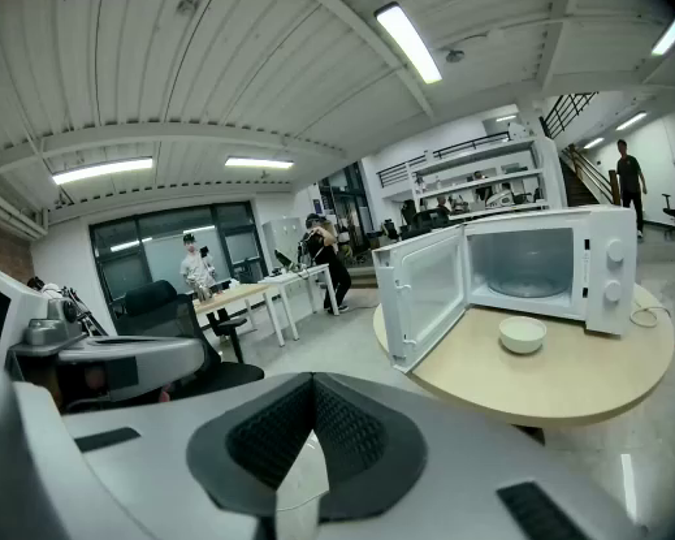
Q1. In this picture, how far from the camera is the point at 295,106? Don't use digits.
A1. Two hundred ten centimetres

Q2. Which object has the greater depth, the point at 357,207 or the point at 347,323?
A2. The point at 357,207

Q3. Which is at less depth: the point at 174,148 or the point at 355,142?
A3. The point at 174,148

Q4. What's the distance from my viewpoint to the point at 262,340? Don't use digits.
A4. Two hundred fifty-three centimetres

Q5. From this vantage point, how far off is the point at 302,367? Don't use digits.
A5. One hundred eighty centimetres

Q6. If you measured straight from the point at 355,142 to the point at 262,340 with a ruler, what would you get? Don't use digits.
A6. Three hundred ninety-eight centimetres

Q7. Now find how far the point at 174,148 is from the point at 347,323. Don't use digits.
A7. Three hundred forty-four centimetres

